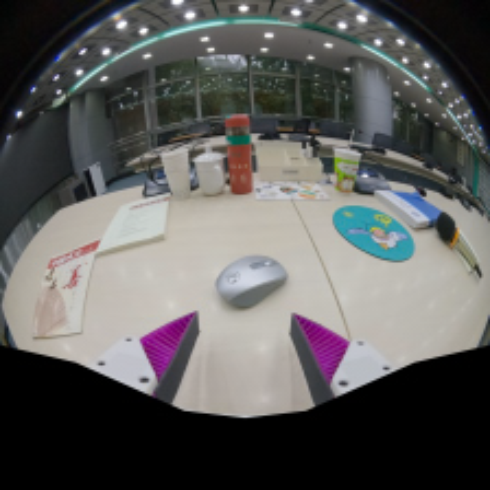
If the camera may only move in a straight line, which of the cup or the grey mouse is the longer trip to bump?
the cup
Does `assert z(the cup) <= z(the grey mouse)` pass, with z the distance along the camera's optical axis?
no
